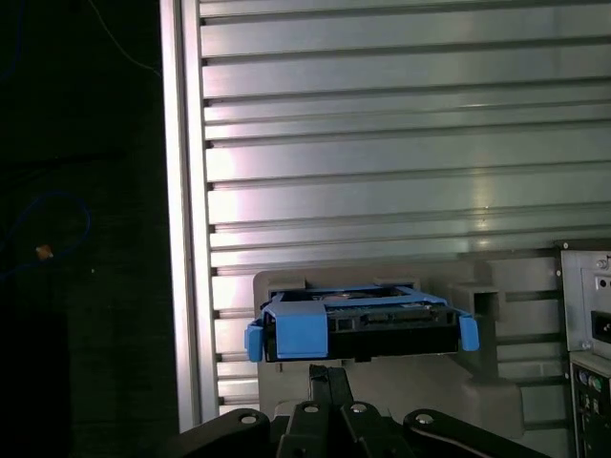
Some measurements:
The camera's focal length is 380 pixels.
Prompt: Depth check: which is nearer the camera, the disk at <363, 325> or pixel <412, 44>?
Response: The disk at <363, 325> is closest.

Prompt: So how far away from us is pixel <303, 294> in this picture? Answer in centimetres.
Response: 29.2 cm, roughly.

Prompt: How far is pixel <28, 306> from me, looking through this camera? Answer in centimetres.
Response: Close to 115.6 cm.

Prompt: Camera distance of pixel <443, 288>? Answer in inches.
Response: Maybe 13.6 in.

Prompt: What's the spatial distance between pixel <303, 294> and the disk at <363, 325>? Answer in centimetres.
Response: Somewhere around 10.2 cm.

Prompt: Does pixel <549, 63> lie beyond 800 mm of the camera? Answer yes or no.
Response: no

